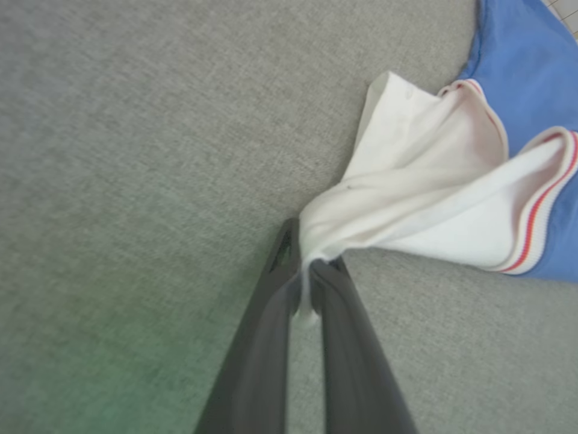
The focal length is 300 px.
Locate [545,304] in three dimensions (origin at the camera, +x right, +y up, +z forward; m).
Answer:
(0.144, -0.049, 0.159)

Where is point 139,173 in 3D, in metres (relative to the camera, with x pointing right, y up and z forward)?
(-0.046, 0.013, 0.089)

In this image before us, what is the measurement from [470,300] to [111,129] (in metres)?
0.16

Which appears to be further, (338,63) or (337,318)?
(338,63)

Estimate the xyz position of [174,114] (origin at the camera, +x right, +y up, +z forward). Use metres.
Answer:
(-0.037, 0.034, 0.095)

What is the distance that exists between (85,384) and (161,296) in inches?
1.17

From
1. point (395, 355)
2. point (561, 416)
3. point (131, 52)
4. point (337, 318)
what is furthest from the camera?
point (561, 416)

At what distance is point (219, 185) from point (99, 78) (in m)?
0.05

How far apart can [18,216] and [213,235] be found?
52mm

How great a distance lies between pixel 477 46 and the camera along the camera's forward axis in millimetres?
172

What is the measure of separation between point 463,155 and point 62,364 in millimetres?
161

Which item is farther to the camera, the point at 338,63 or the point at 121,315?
the point at 338,63

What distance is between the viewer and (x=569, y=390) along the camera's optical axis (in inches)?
6.29

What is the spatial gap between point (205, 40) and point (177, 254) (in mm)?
76

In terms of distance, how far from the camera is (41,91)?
8.1 cm

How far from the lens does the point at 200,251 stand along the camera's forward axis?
0.307ft

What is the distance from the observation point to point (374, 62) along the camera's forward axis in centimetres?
13.3

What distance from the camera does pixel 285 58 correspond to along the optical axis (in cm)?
11.4

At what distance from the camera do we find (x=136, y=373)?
0.09m

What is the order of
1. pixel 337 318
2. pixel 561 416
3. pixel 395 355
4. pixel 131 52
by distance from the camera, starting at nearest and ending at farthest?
pixel 337 318 → pixel 131 52 → pixel 395 355 → pixel 561 416

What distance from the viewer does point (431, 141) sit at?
12.6cm

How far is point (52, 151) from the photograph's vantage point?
0.266ft
